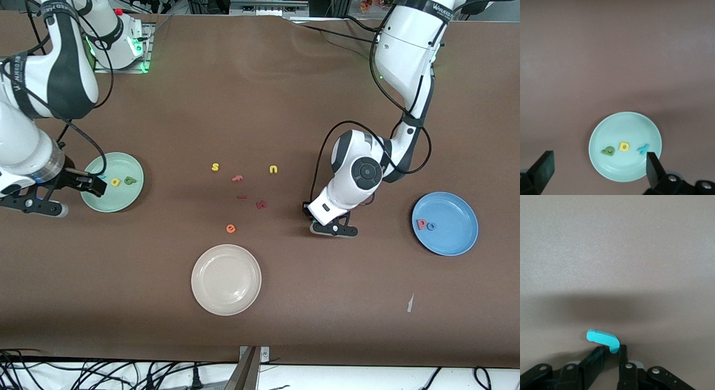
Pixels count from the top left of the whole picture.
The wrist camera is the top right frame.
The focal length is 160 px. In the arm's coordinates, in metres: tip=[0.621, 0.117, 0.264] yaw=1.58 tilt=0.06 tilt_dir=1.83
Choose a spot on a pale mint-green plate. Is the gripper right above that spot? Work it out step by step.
Pale mint-green plate: pixel (602, 162)
Going straight down, the gripper lands at: (601, 110)
Gap right in the picture ≈ 0.002 m
Gap up in the picture ≈ -0.147 m
Picture right, in the arm's axes = (cos(yaw), sin(yaw)) = (cos(1.58), sin(1.58)) = (-0.009, 1.000)
Picture up, in the arm's axes = (-sin(yaw), cos(yaw)) = (-1.000, -0.009)
Move = gap right × picture right + gap up × picture up = 0.002 × (-0.009, 1.000) + (-0.147) × (-1.000, -0.009) = (0.147, 0.003) m
Target = tip + move = (0.621, 0.117) + (0.147, 0.003) = (0.768, 0.120) m
Length of the move = √(0.147² + 0.003²) = 0.147 m
Lined up (within 0.02 m)? 0.147 ≥ 0.02, so no
